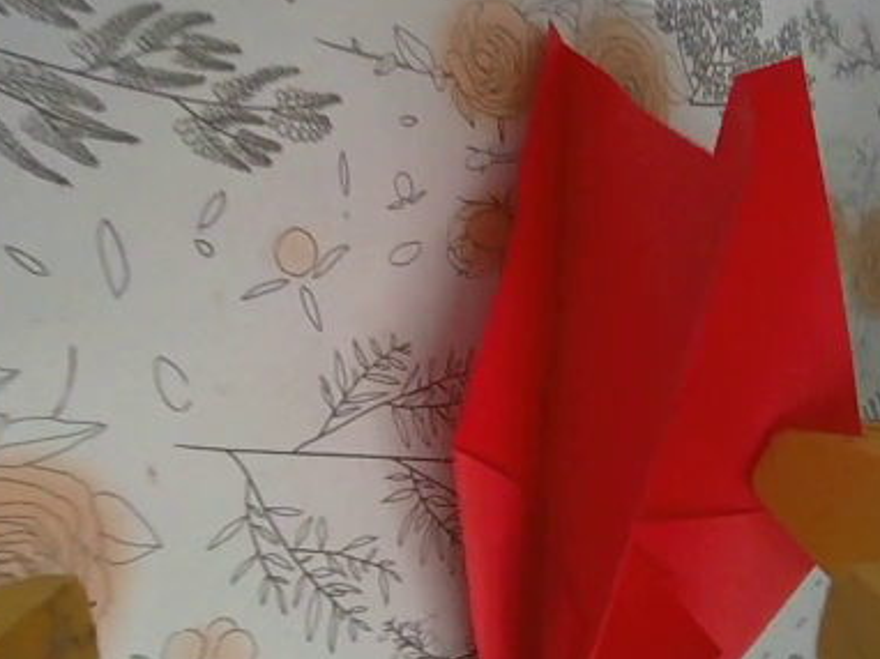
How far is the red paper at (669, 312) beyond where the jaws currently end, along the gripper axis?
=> Roughly 8.9 cm.
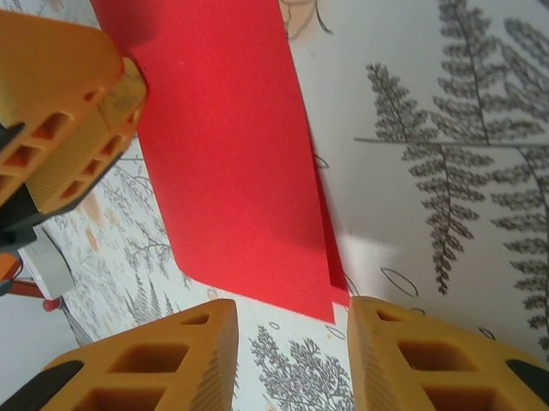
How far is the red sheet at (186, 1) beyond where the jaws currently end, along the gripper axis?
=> Roughly 5.1 cm.
